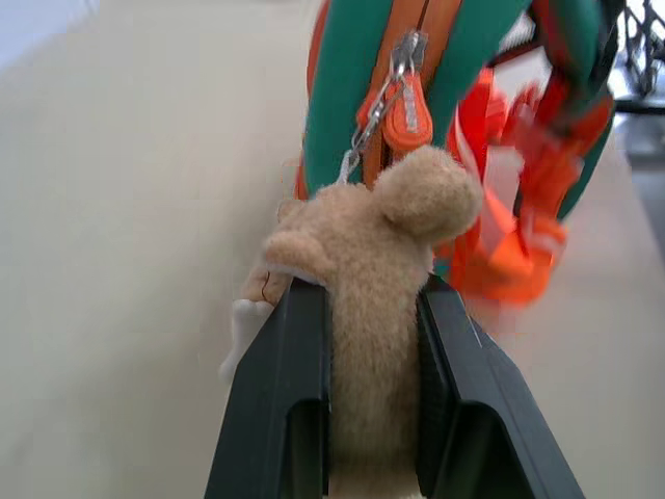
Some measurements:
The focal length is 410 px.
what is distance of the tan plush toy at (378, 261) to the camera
Roughly 0.078 meters from the viewpoint.

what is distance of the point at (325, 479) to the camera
Roughly 0.061 meters from the viewpoint.

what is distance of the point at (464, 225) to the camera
Roughly 0.081 meters from the viewpoint.

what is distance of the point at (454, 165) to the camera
Roughly 0.080 meters from the viewpoint.

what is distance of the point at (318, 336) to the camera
Roughly 0.065 meters from the viewpoint.

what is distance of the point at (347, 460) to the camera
Roughly 0.069 meters from the viewpoint.

